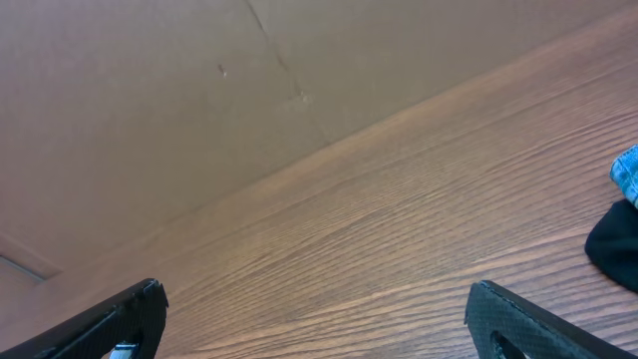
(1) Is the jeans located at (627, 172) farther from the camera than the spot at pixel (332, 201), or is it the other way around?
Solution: spot at pixel (332, 201)
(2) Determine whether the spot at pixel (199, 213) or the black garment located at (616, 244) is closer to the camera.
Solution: black garment located at (616, 244)
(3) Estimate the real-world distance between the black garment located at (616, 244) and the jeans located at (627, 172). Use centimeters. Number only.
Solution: 5.3
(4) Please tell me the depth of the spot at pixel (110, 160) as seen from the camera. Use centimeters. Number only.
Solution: 66.7
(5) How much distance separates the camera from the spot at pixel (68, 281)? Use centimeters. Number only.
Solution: 79.1
